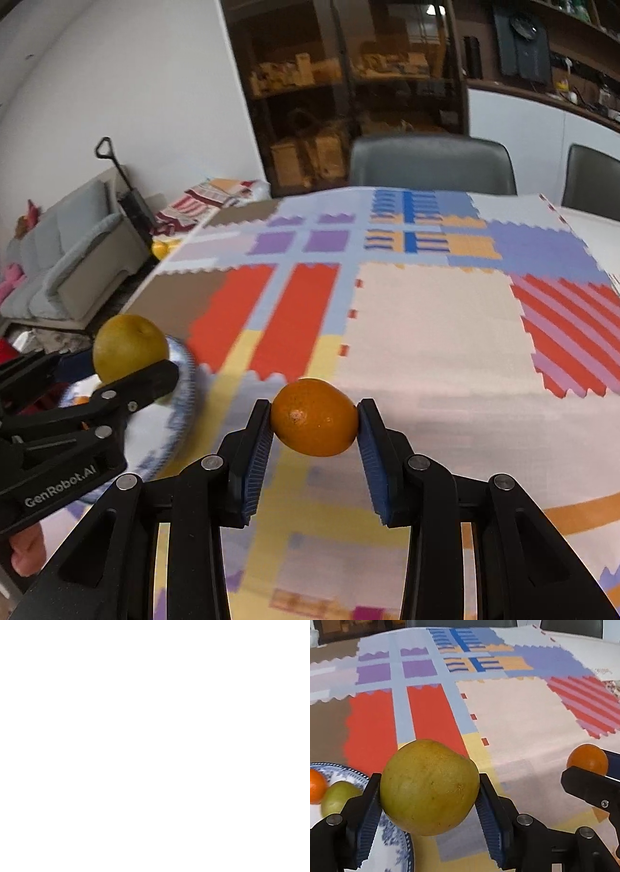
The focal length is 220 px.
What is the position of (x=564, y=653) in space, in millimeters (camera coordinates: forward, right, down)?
(536, 293, -248)

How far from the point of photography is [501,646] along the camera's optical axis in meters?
0.502

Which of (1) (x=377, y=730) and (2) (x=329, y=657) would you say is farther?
(2) (x=329, y=657)

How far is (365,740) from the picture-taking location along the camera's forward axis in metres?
0.269

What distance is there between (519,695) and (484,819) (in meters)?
0.316

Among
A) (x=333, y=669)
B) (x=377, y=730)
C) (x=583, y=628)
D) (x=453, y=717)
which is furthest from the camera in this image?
(x=583, y=628)

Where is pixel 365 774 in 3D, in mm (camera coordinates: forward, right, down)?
(224, -108, 34)

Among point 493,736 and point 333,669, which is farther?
point 333,669

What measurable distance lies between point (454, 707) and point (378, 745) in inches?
5.11

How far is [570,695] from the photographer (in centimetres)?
40.2

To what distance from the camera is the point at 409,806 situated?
3.41 inches

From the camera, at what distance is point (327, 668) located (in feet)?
1.207

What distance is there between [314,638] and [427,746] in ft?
3.848

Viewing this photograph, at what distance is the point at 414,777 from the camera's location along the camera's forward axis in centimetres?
8.7

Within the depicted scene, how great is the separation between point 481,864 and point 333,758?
0.215 meters

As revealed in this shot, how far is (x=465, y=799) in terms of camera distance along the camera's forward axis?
0.096 m

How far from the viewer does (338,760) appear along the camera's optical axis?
24.3cm

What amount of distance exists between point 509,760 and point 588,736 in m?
0.164

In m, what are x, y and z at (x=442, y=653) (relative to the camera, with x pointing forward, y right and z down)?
(0.441, -0.045, -0.198)

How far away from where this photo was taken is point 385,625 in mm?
1004

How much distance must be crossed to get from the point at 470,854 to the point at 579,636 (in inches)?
32.93

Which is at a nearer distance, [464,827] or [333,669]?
[464,827]

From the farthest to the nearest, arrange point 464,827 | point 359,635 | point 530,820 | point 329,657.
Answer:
point 359,635, point 329,657, point 464,827, point 530,820
